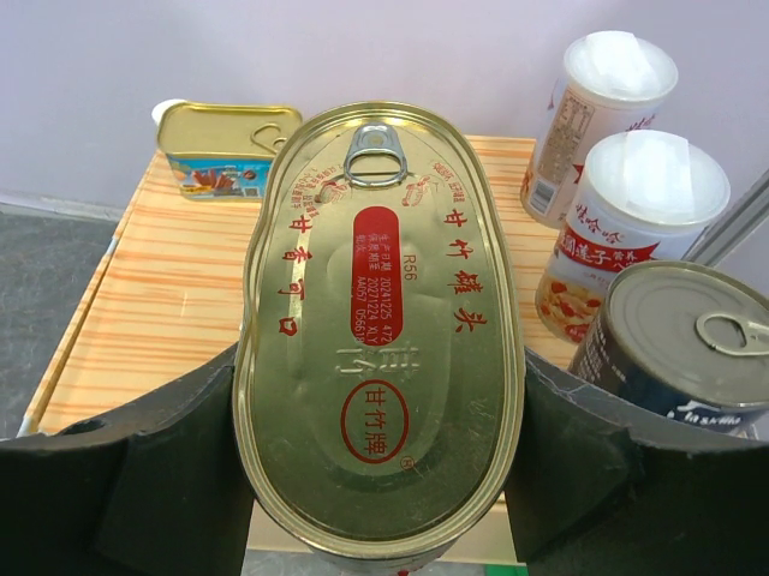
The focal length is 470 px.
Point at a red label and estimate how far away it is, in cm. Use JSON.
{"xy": [380, 324], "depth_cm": 11.2}
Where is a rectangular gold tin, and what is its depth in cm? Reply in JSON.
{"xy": [230, 147], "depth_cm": 32.7}
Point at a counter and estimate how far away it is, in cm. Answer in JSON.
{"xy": [144, 311], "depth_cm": 30.3}
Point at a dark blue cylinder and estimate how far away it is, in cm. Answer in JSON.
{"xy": [685, 348], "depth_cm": 18.1}
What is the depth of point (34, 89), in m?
0.58
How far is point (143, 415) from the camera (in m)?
0.08
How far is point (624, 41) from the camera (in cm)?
28.5
